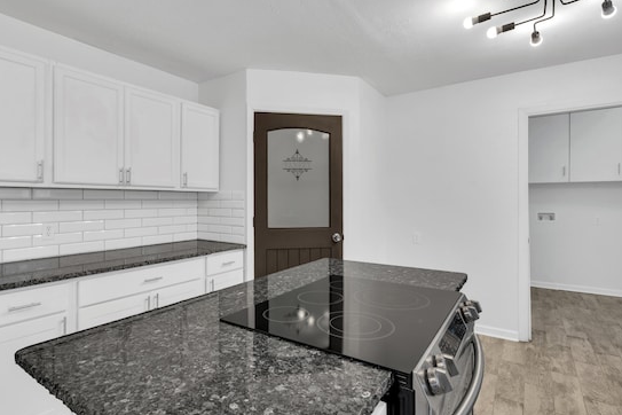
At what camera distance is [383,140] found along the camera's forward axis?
3927mm

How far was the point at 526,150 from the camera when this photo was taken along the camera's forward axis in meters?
3.29

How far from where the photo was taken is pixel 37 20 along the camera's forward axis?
82.9 inches

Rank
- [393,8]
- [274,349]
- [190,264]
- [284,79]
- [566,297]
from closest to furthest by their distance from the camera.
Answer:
1. [274,349]
2. [393,8]
3. [190,264]
4. [284,79]
5. [566,297]

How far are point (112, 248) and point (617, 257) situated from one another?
5.78m

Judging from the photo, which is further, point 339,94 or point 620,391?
point 339,94

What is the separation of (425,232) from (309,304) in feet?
9.37

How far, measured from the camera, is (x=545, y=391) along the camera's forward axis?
2.45 m

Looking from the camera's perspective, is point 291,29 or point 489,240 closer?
point 291,29

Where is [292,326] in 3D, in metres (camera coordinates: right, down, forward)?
(-0.05, 0.33, 0.99)

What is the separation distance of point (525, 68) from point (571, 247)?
117 inches

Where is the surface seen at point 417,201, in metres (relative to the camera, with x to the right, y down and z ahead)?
(1.13, -0.07, 3.84)

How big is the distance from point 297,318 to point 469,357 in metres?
0.56

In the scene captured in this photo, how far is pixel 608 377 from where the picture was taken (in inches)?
103

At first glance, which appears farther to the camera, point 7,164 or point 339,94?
point 339,94

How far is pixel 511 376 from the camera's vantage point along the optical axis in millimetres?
2649

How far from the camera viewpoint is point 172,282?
2.39 meters

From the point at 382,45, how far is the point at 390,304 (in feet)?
6.93

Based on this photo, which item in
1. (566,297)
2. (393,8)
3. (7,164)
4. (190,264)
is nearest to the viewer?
(7,164)

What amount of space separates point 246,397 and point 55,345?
0.56m

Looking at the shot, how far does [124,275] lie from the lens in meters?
2.08

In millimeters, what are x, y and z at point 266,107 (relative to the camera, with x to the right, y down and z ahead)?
(-400, -883, 3067)

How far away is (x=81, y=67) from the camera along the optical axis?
2.43 meters
